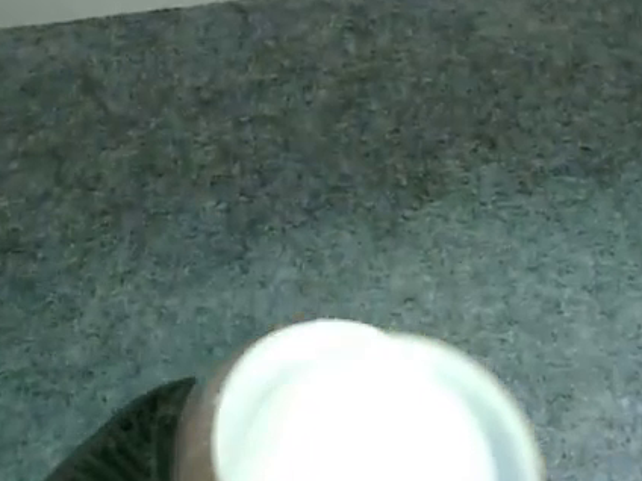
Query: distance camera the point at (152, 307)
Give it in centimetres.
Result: 19.9
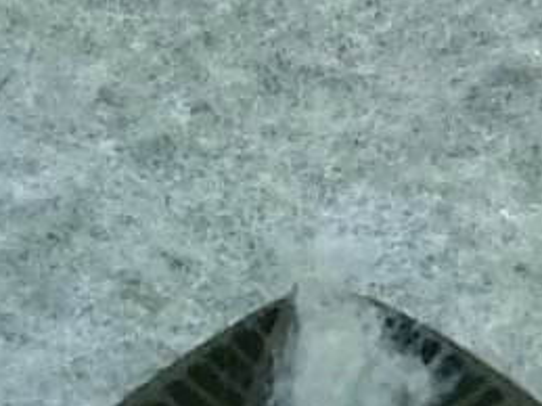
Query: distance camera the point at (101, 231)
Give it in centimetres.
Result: 13.8
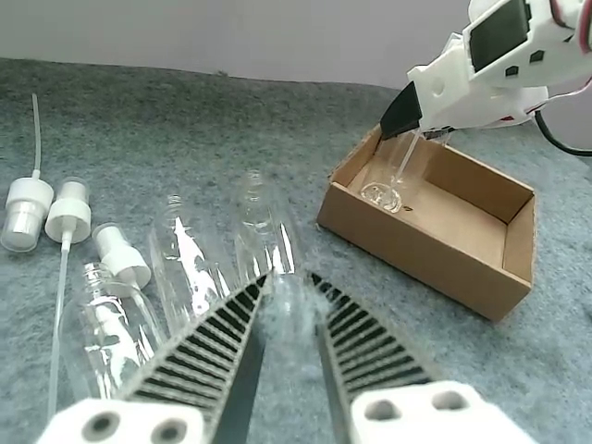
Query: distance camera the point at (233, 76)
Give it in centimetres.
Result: 47.6
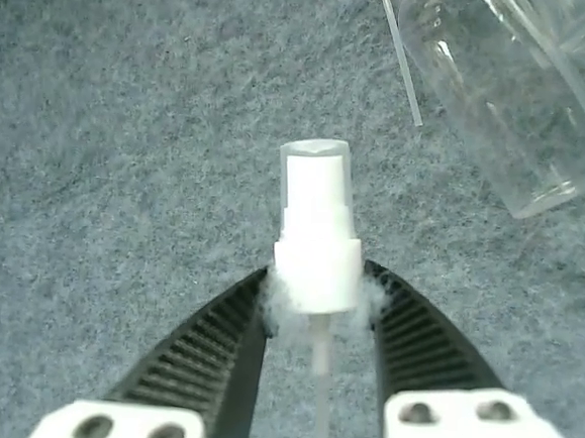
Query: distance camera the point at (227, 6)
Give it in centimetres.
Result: 21.7
